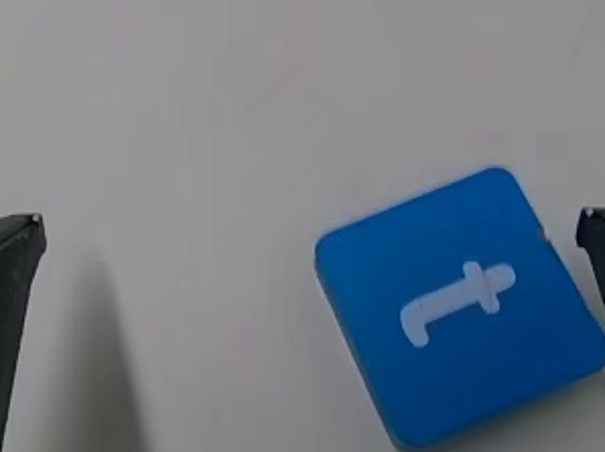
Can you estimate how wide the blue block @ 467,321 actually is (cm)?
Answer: Probably around 3.1 centimetres.
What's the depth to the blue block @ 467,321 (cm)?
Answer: Estimated at 10.7 centimetres.
